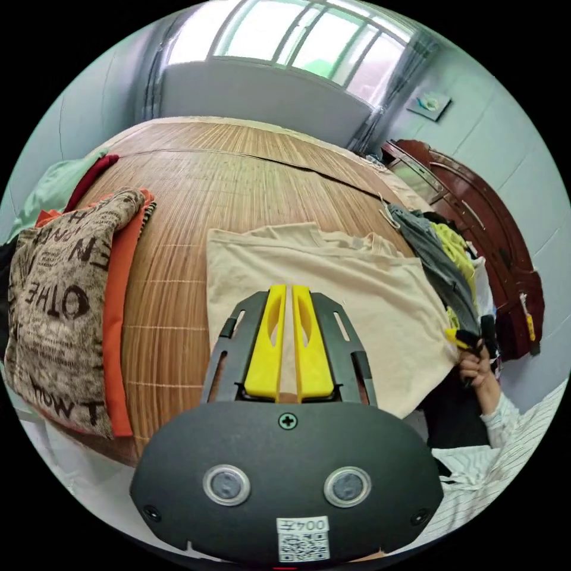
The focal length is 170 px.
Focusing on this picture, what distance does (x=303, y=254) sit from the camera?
31.7cm

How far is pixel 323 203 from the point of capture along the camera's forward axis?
1.536ft

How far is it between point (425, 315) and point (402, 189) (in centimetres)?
136.6

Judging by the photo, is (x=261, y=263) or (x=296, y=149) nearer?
(x=261, y=263)

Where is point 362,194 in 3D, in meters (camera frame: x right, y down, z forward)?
(0.346, -0.438, 0.652)

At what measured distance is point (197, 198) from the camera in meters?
0.32

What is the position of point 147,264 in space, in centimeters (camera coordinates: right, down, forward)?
(-22.7, -4.3, 21.7)

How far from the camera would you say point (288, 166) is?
549 millimetres

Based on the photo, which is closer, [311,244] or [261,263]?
[261,263]

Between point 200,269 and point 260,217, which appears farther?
point 260,217

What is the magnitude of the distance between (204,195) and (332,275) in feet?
1.12

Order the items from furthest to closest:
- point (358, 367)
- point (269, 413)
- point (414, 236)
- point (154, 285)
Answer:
point (414, 236) > point (154, 285) > point (358, 367) > point (269, 413)

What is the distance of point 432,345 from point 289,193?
56.4 cm

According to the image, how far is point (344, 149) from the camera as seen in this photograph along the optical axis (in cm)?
120.1

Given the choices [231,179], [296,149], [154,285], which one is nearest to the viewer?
[154,285]

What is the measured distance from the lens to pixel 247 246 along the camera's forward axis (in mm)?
284

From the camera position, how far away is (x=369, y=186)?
29.69 inches

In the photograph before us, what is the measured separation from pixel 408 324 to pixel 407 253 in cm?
33.3

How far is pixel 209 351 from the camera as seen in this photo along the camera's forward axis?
191mm

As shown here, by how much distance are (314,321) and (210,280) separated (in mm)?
188

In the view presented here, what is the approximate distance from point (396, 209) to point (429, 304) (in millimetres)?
462

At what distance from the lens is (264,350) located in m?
0.08

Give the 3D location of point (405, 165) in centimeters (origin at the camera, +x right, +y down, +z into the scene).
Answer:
(122.4, -129.0, 116.8)
